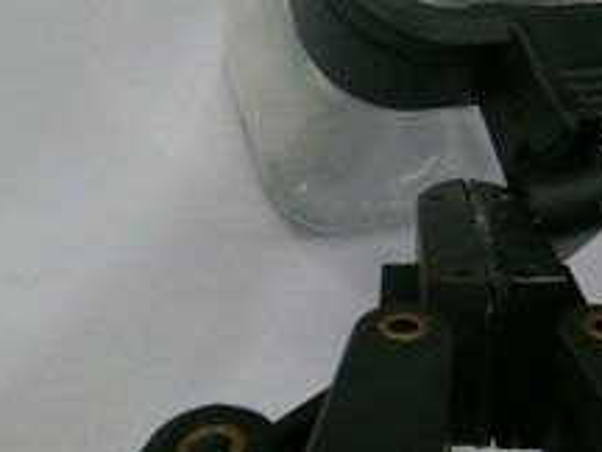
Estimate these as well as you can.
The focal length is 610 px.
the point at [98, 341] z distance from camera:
14.5cm
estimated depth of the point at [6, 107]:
16.1cm
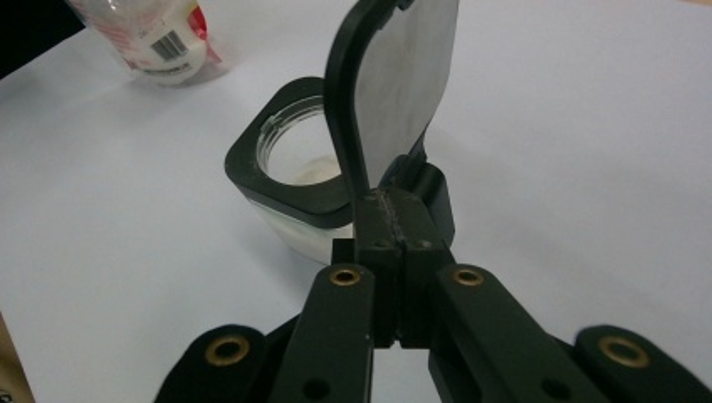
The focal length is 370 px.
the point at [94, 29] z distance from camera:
31.9cm
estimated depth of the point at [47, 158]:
34.9cm
